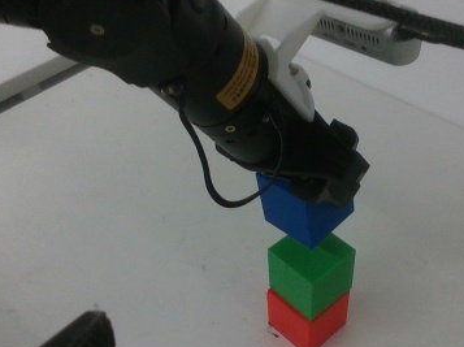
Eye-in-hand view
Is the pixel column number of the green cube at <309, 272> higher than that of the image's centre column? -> yes
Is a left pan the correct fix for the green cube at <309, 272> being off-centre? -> no
